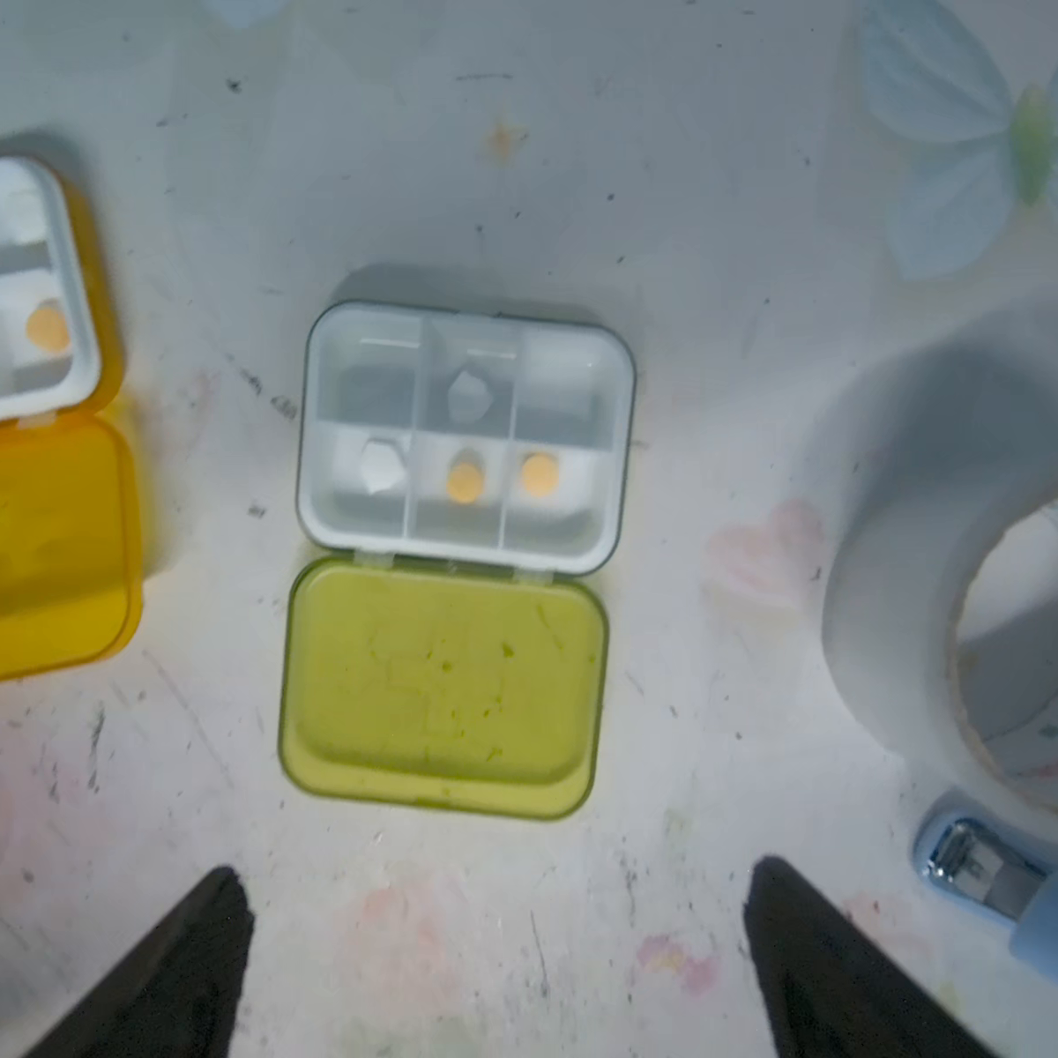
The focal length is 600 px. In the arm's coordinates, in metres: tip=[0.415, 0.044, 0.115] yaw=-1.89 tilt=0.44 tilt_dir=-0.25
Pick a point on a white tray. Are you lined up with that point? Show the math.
White tray: pixel (389, 358)
Going straight down, the gripper lands at: (493, 707)
Offset right in the image: about -0.031 m
Offset up in the image: about 0.101 m
Image right, in the arm's axes = (cos(yaw), sin(yaw)) = (cos(-1.89), sin(-1.89)) = (-0.314, -0.949)
Image up, in the arm's axes = (-sin(yaw), cos(yaw)) = (0.949, -0.314)
Move = offset right * image right + offset up * image up = -0.031 * (-0.314, -0.949) + 0.101 * (0.949, -0.314) = (0.106, -0.002) m
Target = tip + move = (0.415, 0.044) + (0.106, -0.002) = (0.521, 0.042) m
Distance to move = sqrt(0.106^2 + (-0.002)^2) = 0.106 m
Lined up (within 0.02 m)? 0.106 >= 0.02, so no
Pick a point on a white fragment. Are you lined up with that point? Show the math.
White fragment: pixel (383, 460)
Going straight down, the gripper lands at: (493, 707)
Offset right in the image: about -0.033 m
Offset up in the image: about 0.072 m
Image right, in the arm's axes = (cos(yaw), sin(yaw)) = (cos(-1.89), sin(-1.89)) = (-0.314, -0.949)
Image up, in the arm's axes = (-sin(yaw), cos(yaw)) = (0.949, -0.314)
Move = offset right * image right + offset up * image up = -0.033 * (-0.314, -0.949) + 0.072 * (0.949, -0.314) = (0.079, 0.009) m
Target = tip + move = (0.415, 0.044) + (0.079, 0.009) = (0.494, 0.053) m
Distance to move = sqrt(0.079^2 + 0.009^2) = 0.080 m
Lined up (within 0.02 m)? 0.080 >= 0.02, so no
